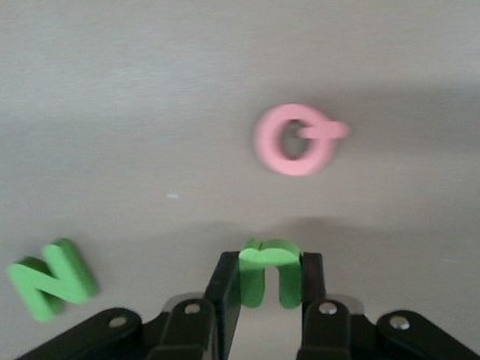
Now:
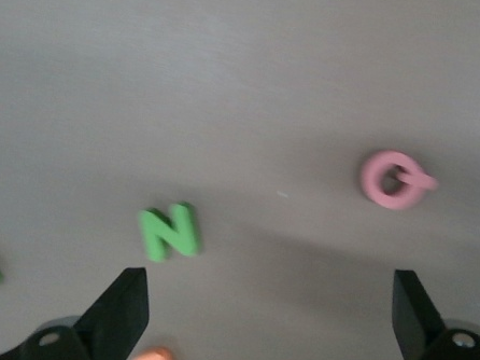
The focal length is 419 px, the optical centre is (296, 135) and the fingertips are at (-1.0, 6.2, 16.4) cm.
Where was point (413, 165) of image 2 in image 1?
[313, 114]
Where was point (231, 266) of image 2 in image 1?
[138, 299]
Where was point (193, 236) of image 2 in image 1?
[79, 277]
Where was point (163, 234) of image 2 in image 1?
[42, 285]
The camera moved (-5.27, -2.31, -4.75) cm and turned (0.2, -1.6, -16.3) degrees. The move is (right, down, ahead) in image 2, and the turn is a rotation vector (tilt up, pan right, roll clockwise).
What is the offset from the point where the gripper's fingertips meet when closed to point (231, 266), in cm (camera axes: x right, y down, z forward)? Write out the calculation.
Match in image 1: (138, 299)
Lens distortion: small
Without the rotation = (138, 299) rotated by (-0.2, 1.6, 16.3) degrees = (112, 250)
Parallax in x = 112 − 231 = -119 px
Pixels from centre = 112 − 296 = -184 px
Depth = (focal length × move right − pixels from centre × move ahead) ÷ parallax = (419 × (-5.27) − (-184) × (-4.75)) ÷ (-119) = (-2208.13 − 874) ÷ (-119) = -3082.13 ÷ (-119) = 25.9 cm
Right of the camera = (x − centre x) × depth ÷ focal length = (231 − 296) × 25.9 ÷ 419 = -4.0 cm
Down from the camera = (y − centre y) × depth ÷ focal length = (266 − 135) × 25.9 ÷ 419 = 8.1 cm
From the fingertips = (right, down, depth) − fingertips = (-4.0, 8.1, 25.9) − (-1.0, 6.2, 16.4) = (-3.0, 1.9, 9.5) cm
Between the fingers? no
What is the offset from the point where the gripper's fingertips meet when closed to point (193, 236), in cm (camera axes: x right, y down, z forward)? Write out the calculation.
Match in image 1: (79, 277)
Lens distortion: small
Without the rotation = (79, 277) rotated by (-0.2, 1.6, 16.3) degrees = (63, 212)
Parallax in x = 63 − 193 = -130 px
Pixels from centre = 63 − 296 = -233 px
Depth = (focal length × move right − pixels from centre × move ahead) ÷ parallax = (419 × (-5.27) − (-233) × (-4.75)) ÷ (-130) = (-2208.13 − 1106.75) ÷ (-130) = -3314.88 ÷ (-130) = 25.5 cm
Right of the camera = (x − centre x) × depth ÷ focal length = (193 − 296) × 25.5 ÷ 419 = -6.3 cm
Down from the camera = (y − centre y) × depth ÷ focal length = (236 − 135) × 25.5 ÷ 419 = 6.1 cm
From the fingertips = (right, down, depth) − fingertips = (-6.3, 6.1, 25.5) − (-1.0, 6.2, 16.4) = (-5.3, -0.1, 9.1) cm
Between the fingers? no
